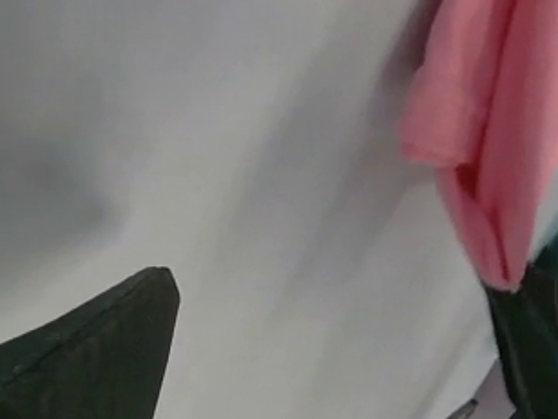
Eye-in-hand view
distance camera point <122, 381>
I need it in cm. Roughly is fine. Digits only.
12
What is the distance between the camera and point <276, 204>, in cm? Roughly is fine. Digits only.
21
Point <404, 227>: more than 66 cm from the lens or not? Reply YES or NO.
NO.
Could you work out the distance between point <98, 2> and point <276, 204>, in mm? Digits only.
96
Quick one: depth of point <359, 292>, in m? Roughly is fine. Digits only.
0.31
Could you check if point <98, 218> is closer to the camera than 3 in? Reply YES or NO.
NO.
